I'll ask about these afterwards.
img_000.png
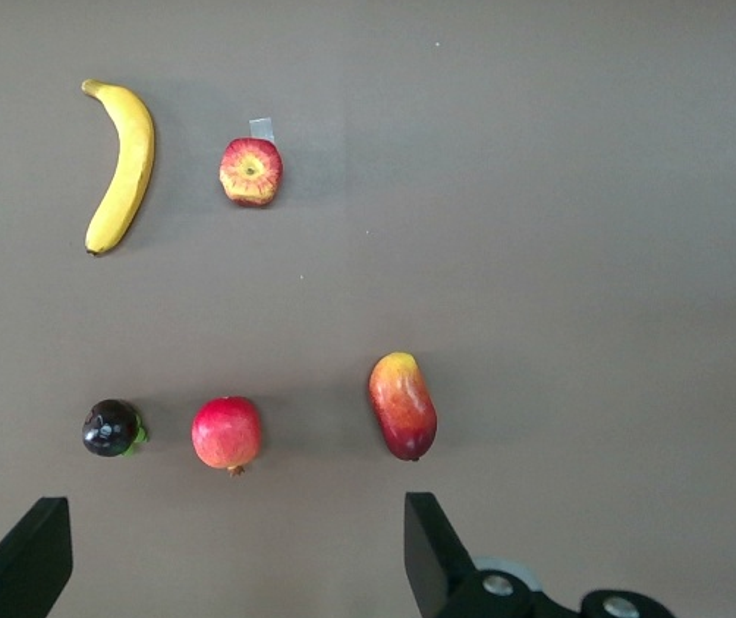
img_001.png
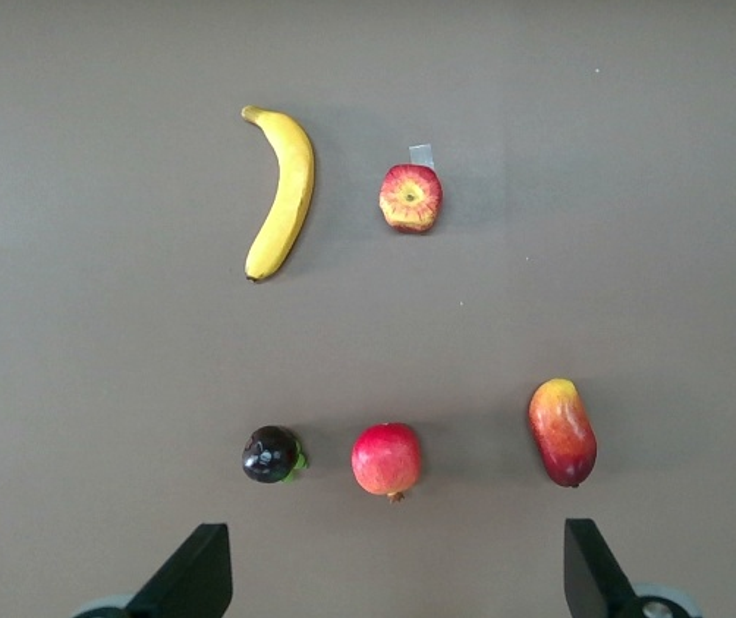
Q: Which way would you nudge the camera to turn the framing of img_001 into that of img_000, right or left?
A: Right
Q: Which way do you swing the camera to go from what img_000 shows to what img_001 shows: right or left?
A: Left
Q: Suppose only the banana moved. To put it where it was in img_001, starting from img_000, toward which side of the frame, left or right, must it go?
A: Right
